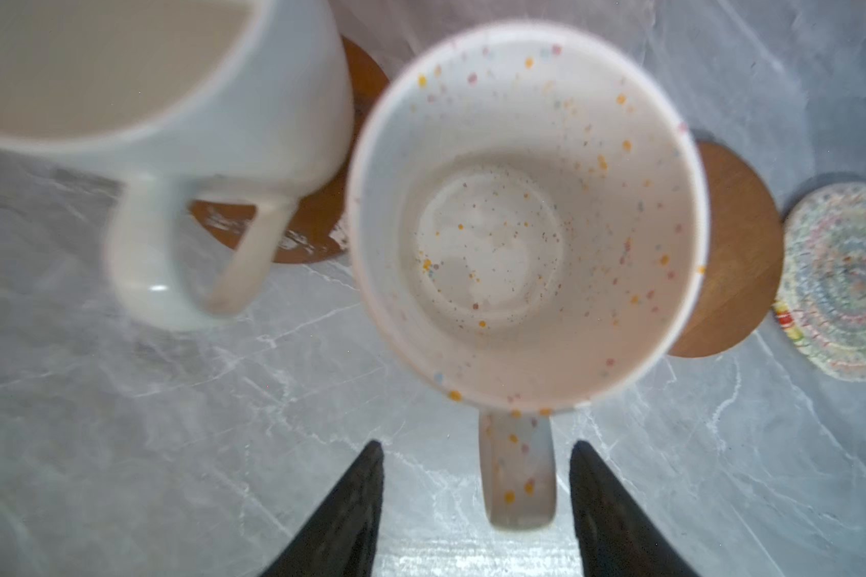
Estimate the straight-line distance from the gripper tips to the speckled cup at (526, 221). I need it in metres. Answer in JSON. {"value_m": 0.11}
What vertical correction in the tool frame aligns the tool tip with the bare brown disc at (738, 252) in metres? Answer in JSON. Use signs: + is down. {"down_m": -0.01}
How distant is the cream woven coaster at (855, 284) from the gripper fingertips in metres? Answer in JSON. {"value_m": 0.25}
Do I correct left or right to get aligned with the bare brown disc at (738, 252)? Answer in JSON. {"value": "right"}
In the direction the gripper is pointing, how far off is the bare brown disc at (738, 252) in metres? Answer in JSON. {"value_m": 0.11}
